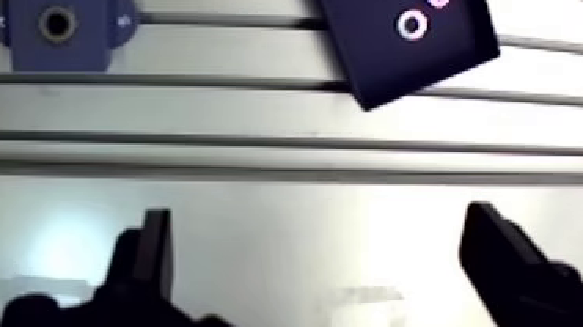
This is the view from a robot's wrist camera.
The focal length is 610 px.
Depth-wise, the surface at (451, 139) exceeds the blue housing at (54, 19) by 11.0 centimetres.
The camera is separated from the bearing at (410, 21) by 46.5 centimetres.
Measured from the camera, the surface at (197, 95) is 47.5 centimetres away.
